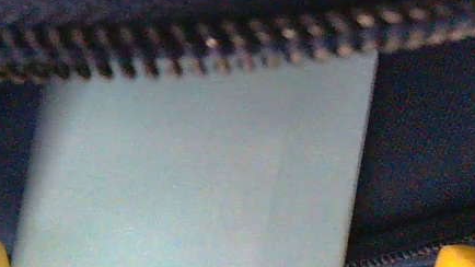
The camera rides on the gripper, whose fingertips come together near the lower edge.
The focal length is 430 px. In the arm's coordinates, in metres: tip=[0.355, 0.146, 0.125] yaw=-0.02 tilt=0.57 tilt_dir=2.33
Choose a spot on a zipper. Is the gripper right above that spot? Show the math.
Zipper: pixel (195, 43)
Going straight down, the gripper lands at: (232, 253)
Gap right in the image ≈ 0.006 m (measured in the arm's xy plane; from this camera angle, the point appears left of the landing spot)
Gap up in the image ≈ 0.046 m
Image right, in the arm's axes = (cos(yaw), sin(yaw)) = (cos(-0.02), sin(-0.02)) = (1.000, -0.020)
Image up, in the arm's axes = (-sin(yaw), cos(yaw)) = (0.020, 1.000)
Move = gap right × image right + gap up × image up = 0.006 × (1.000, -0.020) + 0.046 × (0.020, 1.000) = (0.007, 0.046) m
Target = tip + move = (0.355, 0.146) + (0.007, 0.046) = (0.362, 0.192) m
Distance to move = √(0.007² + 0.046²) = 0.047 m
Lined up (within 0.02 m)? 0.047 ≥ 0.02, so no
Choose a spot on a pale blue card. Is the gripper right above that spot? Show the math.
Pale blue card: pixel (195, 210)
Going straight down, the gripper lands at: (232, 253)
Gap right in the image ≈ -0.008 m
Gap up in the image ≈ 0.010 m
Image right, in the arm's axes = (cos(yaw), sin(yaw)) = (cos(-0.02), sin(-0.02)) = (1.000, -0.020)
Image up, in the arm's axes = (-sin(yaw), cos(yaw)) = (0.020, 1.000)
Move = gap right × image right + gap up × image up = -0.008 × (1.000, -0.020) + 0.010 × (0.020, 1.000) = (-0.008, 0.010) m
Target = tip + move = (0.355, 0.146) + (-0.008, 0.010) = (0.347, 0.156) m
Distance to move = √((-0.008)² + 0.010²) = 0.013 m
Lined up (within 0.02 m)? 0.013 < 0.02, so yes
